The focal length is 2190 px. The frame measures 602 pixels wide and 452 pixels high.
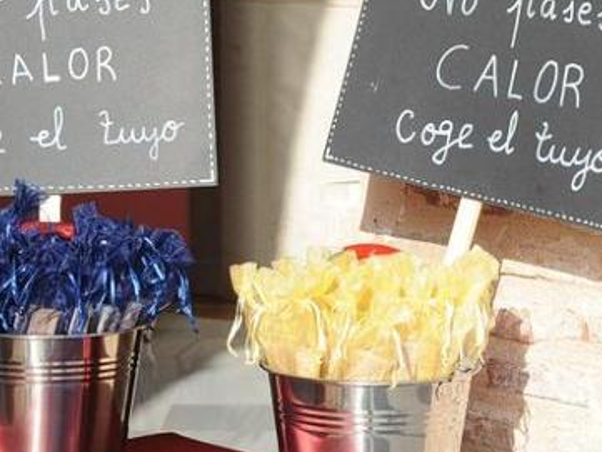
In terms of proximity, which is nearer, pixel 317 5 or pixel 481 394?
pixel 481 394

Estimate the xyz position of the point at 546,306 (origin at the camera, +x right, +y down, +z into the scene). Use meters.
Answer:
(0.27, 0.09, 2.43)

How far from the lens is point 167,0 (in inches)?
106

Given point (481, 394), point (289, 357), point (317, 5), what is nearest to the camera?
point (289, 357)

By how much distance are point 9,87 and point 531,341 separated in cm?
74

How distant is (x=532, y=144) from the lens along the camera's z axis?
2.32 meters

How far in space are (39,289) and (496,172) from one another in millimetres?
500

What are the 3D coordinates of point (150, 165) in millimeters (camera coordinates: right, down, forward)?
(-186, -74, 2725)

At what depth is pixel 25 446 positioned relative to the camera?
2.38 meters

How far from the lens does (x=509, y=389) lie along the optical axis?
8.11ft

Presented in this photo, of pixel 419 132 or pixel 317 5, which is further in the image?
pixel 317 5

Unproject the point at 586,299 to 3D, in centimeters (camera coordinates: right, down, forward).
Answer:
(31, 8, 240)

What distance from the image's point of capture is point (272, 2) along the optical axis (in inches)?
257

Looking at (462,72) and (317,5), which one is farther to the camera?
(317,5)

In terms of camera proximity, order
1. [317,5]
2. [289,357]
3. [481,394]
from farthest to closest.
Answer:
[317,5], [481,394], [289,357]

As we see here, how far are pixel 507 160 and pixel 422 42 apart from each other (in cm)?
17

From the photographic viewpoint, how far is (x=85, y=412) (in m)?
2.38

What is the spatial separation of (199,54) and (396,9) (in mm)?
373

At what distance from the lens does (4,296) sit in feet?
7.63

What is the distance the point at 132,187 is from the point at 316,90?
3770 millimetres

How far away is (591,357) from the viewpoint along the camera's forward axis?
2.40m

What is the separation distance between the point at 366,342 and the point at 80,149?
0.77 metres

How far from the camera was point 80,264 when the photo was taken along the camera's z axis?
2319 mm
